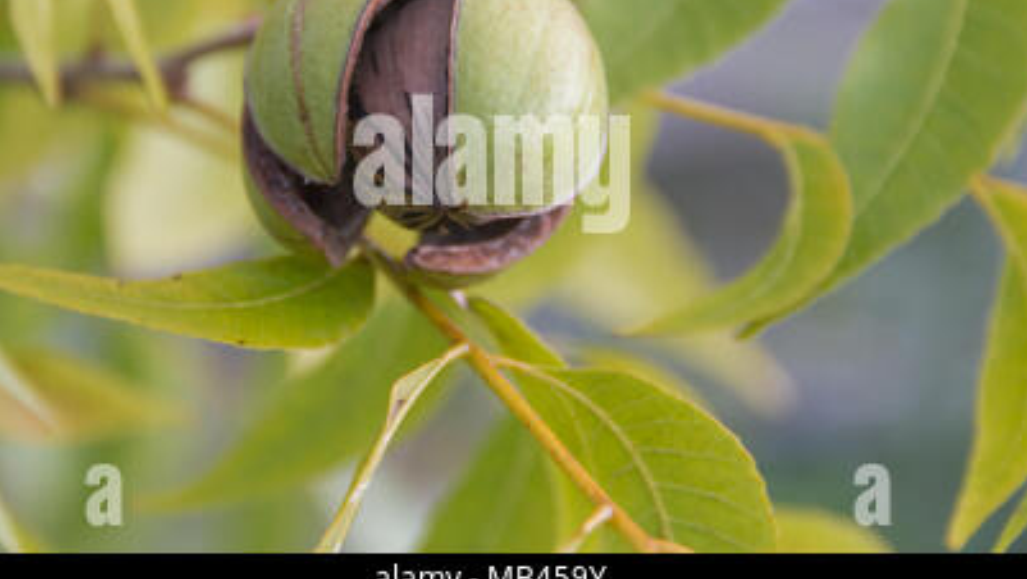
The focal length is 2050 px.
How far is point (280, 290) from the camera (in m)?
0.215
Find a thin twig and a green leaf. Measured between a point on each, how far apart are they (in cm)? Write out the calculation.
Thin twig: at (518, 406), depth ≈ 21.1 cm
Green leaf: at (938, 85), depth ≈ 24.1 cm
Gap in the image plane ≈ 6.1 cm
Depth gap = 24.1 - 21.1 = 3.0 cm
Straight-line distance = √(gap in the image plane² + depth gap²) = √(6.1² + 3.0²) = 6.8 cm
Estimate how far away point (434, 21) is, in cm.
20.9
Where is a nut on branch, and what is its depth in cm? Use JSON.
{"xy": [411, 78], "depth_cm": 20.7}
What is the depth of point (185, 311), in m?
0.208
